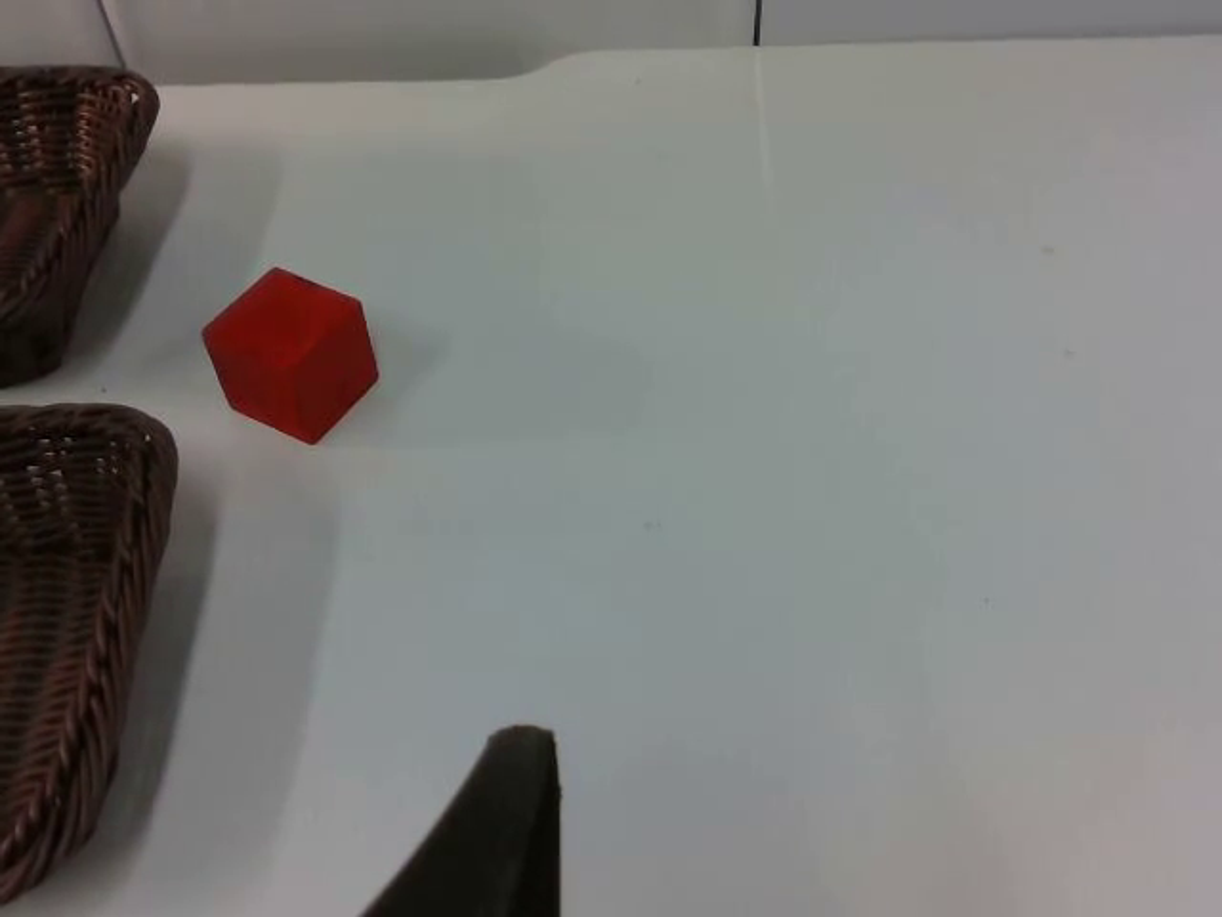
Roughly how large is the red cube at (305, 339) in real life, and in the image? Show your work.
Physical span ≈ 7.5 cm
Opposite edges: (236, 409), (350, 296)
Span in the image = √((350 - 236)² + (409 - 296)²) = 161 px
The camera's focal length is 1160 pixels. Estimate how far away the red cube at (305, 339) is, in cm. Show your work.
Distance from the camera = focal length × physical span / span in the image = 1160 × 7.5 / 161 = 54.0 cm
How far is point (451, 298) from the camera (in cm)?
58.6
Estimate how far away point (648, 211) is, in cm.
62.6
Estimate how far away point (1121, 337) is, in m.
0.55
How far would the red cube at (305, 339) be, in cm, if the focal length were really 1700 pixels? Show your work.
Distance from the camera = focal length × physical span / span in the image = 1700 × 7.5 / 161 = 79.2 cm
